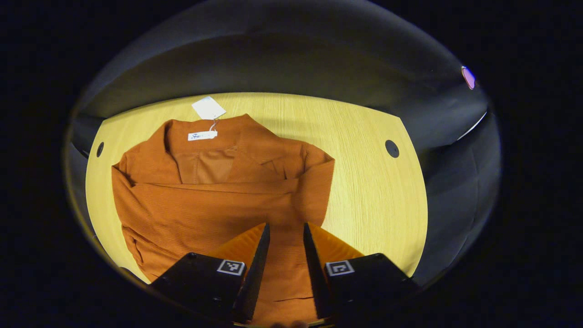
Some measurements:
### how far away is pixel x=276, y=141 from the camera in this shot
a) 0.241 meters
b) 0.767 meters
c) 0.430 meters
a

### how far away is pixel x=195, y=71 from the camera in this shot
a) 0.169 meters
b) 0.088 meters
a

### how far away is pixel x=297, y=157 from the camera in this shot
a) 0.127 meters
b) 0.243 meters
b

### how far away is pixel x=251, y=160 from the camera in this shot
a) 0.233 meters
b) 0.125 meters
a

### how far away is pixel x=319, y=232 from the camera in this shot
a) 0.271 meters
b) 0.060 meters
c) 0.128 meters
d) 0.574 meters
c

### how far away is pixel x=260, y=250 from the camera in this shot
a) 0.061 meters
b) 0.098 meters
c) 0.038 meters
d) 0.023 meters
b

